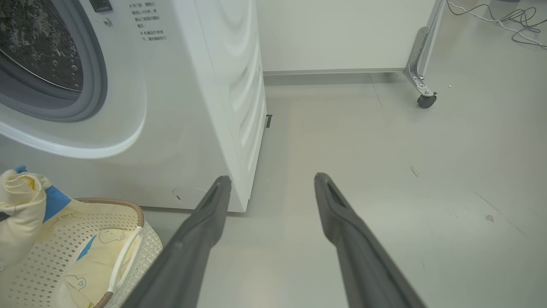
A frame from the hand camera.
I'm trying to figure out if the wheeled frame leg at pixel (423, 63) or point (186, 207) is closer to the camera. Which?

point (186, 207)

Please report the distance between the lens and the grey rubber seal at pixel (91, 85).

around 30.1 cm

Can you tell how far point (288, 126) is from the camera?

around 76.1 cm

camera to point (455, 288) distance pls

around 38.9 cm

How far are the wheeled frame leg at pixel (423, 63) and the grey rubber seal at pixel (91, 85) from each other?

around 105.5 cm

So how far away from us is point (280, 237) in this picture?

around 48.8 cm

